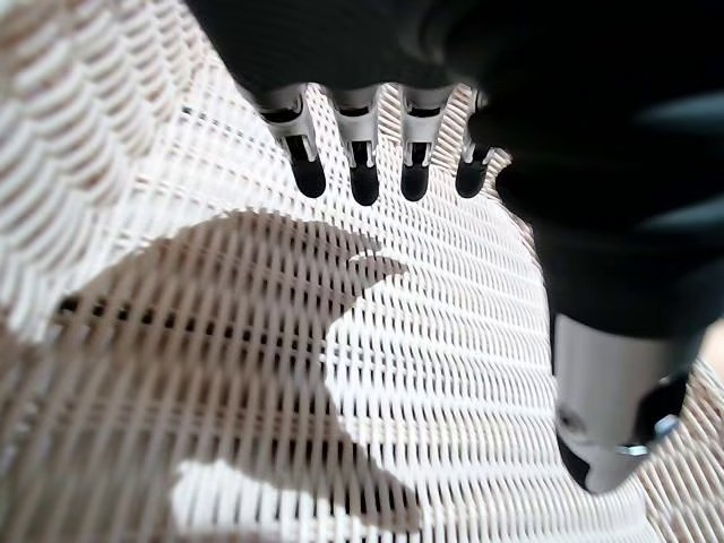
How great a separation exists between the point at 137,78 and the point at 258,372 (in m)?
0.10

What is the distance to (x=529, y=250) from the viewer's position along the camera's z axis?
0.968ft

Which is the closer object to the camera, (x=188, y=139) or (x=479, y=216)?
(x=188, y=139)

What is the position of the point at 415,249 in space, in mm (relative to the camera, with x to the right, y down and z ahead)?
(27, -25, 208)

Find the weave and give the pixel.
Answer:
(430, 375)

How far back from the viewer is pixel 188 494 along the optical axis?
88 mm

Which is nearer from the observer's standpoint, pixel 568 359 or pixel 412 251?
pixel 568 359

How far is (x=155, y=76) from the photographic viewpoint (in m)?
0.13

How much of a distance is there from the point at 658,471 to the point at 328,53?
0.27 m

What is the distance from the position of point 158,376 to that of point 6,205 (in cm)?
5.1

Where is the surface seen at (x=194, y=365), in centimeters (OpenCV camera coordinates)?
(-5.1, 2.2, 10.4)

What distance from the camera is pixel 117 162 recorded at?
0.11 m

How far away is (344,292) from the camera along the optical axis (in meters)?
0.16

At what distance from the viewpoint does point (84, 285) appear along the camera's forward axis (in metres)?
0.10

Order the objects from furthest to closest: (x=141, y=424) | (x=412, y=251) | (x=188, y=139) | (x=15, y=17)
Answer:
(x=412, y=251), (x=188, y=139), (x=141, y=424), (x=15, y=17)

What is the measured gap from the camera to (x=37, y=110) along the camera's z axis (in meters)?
0.08

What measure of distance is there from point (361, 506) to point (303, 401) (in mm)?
37

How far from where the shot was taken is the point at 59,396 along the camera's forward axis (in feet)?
0.27
